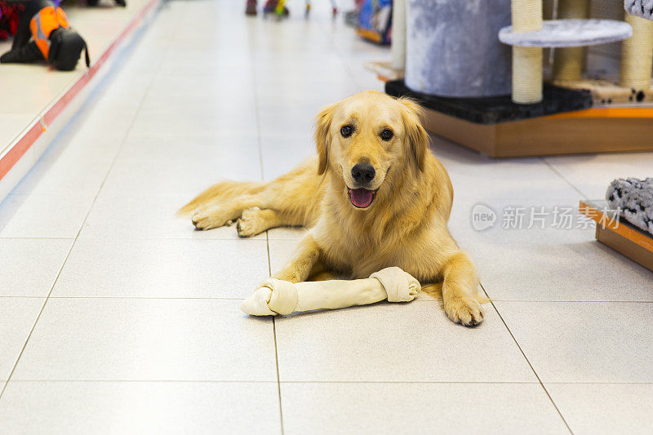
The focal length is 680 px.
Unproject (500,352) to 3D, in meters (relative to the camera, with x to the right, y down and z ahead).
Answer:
(0.50, 0.38, 1.94)

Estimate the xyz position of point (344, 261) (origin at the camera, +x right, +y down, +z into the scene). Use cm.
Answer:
(6, 15, 234)

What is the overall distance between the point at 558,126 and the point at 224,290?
232 centimetres

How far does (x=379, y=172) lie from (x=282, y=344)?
0.59 metres

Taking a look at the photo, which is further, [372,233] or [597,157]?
[597,157]

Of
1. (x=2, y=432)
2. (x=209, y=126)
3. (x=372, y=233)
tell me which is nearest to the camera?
(x=2, y=432)

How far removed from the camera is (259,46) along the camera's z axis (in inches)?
271

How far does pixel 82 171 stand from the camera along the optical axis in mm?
3381

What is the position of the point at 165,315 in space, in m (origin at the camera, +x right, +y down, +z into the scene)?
(-0.50, 0.30, 2.09)

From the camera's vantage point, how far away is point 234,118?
4.42 m

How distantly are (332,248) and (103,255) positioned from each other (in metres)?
0.86

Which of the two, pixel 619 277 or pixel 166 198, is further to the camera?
pixel 166 198

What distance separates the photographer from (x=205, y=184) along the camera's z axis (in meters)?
3.29

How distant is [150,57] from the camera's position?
6.23m

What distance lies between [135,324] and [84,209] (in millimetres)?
1065

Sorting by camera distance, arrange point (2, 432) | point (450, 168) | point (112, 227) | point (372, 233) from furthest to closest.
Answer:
point (450, 168) > point (112, 227) > point (372, 233) > point (2, 432)

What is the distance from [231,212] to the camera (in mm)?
2814

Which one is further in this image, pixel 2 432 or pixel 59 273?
pixel 59 273

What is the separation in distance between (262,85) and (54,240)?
2.99 m

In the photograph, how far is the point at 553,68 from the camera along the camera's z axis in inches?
161

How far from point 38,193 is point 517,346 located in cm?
220

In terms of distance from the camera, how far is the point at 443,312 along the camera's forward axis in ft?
7.06

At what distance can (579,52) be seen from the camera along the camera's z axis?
156 inches
